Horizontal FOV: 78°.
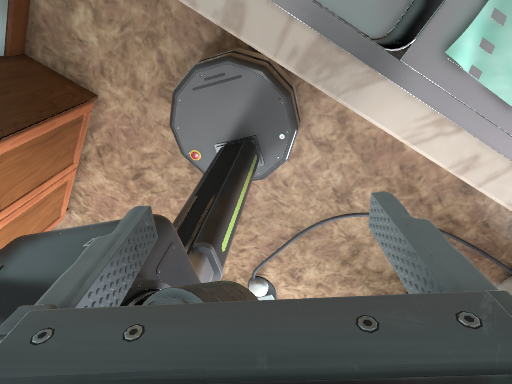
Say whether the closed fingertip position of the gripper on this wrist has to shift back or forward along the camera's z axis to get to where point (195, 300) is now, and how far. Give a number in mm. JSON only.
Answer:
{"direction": "forward", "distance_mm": 82}

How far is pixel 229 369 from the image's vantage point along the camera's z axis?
59 millimetres

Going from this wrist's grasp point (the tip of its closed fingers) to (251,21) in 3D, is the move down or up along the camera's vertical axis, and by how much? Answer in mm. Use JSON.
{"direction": "up", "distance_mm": 290}

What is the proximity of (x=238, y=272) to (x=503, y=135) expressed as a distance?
1.669m

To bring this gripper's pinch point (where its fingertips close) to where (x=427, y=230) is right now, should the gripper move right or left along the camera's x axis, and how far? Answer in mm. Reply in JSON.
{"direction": "right", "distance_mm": 63}

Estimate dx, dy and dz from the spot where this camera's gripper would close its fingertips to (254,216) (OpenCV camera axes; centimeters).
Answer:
(-1.1, 12.4, 159.5)

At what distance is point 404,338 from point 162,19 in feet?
4.985

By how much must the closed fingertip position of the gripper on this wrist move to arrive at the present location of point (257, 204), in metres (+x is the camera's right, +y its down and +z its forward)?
(0.006, 0.056, 1.552)

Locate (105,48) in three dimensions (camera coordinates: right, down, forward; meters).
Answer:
(-0.674, -0.643, 1.411)

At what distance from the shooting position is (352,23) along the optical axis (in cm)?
62.8

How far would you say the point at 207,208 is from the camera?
0.827 meters

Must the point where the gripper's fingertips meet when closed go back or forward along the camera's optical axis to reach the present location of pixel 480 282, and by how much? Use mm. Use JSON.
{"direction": "back", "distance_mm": 71}

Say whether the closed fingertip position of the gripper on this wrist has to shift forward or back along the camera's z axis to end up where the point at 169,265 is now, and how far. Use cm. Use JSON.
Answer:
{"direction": "forward", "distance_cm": 24.4}

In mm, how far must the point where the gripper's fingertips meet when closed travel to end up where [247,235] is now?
1690

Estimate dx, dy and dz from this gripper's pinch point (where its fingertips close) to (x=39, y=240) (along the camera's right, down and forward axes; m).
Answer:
(-0.313, 0.057, 0.288)

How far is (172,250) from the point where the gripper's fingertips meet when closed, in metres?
0.288

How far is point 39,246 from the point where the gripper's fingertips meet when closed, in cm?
40.9

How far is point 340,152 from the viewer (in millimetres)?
1495

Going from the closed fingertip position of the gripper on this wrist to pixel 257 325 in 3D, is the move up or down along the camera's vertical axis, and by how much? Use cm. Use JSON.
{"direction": "down", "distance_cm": 1.7}

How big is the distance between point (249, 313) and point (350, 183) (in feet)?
5.156
